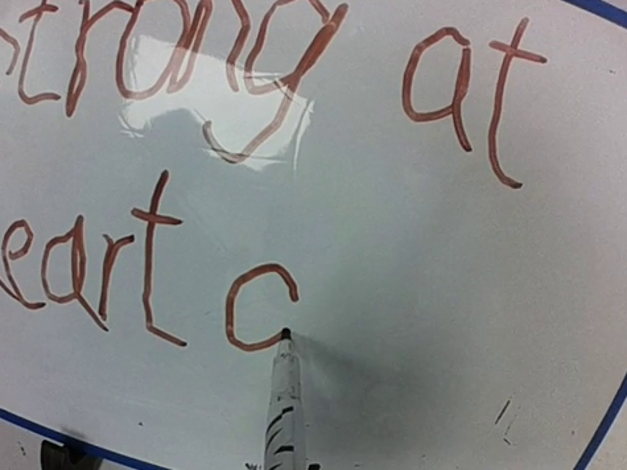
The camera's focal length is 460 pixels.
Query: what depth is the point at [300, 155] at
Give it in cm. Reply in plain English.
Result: The camera's distance to the point at [300, 155] comes out to 13.2 centimetres.
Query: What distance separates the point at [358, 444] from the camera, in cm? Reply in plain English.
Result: Judging by eye, the point at [358, 444] is 15.6 centimetres from the camera.
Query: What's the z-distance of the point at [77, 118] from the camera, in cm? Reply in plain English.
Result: The image puts the point at [77, 118] at a depth of 13.2 centimetres.
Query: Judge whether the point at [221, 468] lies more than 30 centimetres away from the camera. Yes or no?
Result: No.
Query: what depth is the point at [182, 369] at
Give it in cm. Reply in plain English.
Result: The depth at the point at [182, 369] is 15.3 centimetres.
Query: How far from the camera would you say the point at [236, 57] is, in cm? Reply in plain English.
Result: The estimated depth of the point at [236, 57] from the camera is 12.5 centimetres.
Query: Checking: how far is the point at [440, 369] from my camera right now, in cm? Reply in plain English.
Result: Seen from the camera, the point at [440, 369] lies at a depth of 14.6 centimetres.
